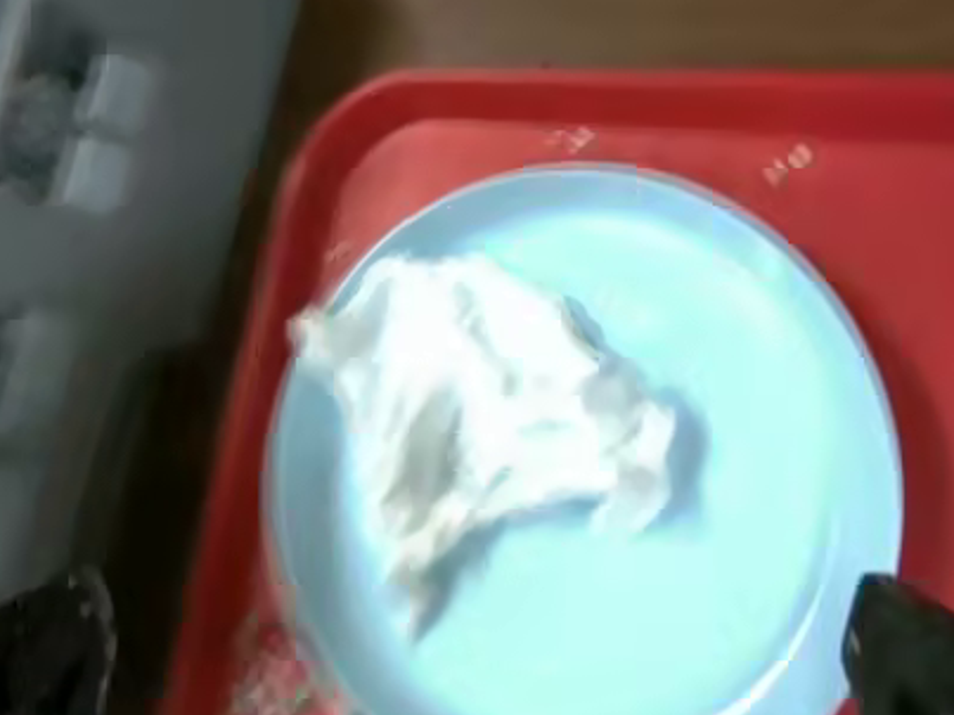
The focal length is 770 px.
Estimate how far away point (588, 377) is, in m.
0.240
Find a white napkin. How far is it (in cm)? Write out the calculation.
Position in the image: (510, 424)
Edges: (356, 463), (605, 353)
Size in the image = sqrt((605 - 356)^2 + (463 - 353)^2) = 272 px
Physical size ≈ 9.5 cm
Distance = focal length * physical size / size in the image = 770 * 9.5 / 272 = 26.9 cm
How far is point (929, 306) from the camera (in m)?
0.206
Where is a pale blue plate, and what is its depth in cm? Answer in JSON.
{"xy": [645, 645], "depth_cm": 22.0}
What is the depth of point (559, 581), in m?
0.233
